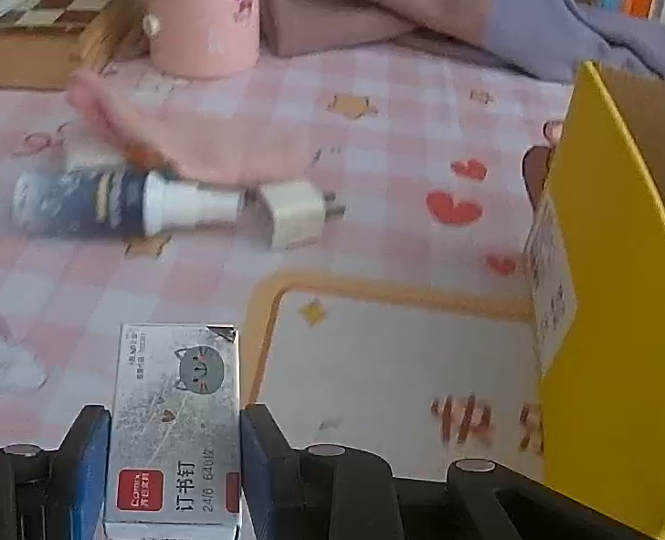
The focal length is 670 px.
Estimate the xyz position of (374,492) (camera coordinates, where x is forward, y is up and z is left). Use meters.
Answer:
(0.084, -0.028, -0.006)

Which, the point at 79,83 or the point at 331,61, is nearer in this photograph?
the point at 79,83

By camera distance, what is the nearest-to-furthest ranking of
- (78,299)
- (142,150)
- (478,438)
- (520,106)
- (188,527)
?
(188,527)
(478,438)
(78,299)
(142,150)
(520,106)

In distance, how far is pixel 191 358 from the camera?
14.2 centimetres

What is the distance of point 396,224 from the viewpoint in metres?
0.376

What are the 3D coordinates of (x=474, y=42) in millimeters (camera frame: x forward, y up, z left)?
(535, 183, -123)

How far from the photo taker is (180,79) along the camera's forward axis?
0.482m

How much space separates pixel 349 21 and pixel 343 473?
501 millimetres

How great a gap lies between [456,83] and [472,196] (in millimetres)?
151

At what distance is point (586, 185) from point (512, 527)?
0.231 meters

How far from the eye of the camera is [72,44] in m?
0.433

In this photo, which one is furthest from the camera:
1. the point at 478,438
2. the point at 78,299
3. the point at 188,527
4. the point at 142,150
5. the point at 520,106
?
the point at 520,106

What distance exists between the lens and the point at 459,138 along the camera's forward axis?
0.455 meters

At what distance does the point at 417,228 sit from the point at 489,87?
20.5 centimetres

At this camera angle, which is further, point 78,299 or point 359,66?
point 359,66

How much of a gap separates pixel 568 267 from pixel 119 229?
0.215 metres

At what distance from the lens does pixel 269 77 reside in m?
0.495

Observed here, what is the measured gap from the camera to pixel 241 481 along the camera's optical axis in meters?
0.119

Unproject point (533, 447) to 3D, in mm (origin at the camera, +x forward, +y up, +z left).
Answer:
(276, -73, -88)

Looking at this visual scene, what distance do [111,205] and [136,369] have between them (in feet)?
0.670

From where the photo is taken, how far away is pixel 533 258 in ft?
1.136

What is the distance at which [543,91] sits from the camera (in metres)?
0.530

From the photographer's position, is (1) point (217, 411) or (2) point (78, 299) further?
(2) point (78, 299)
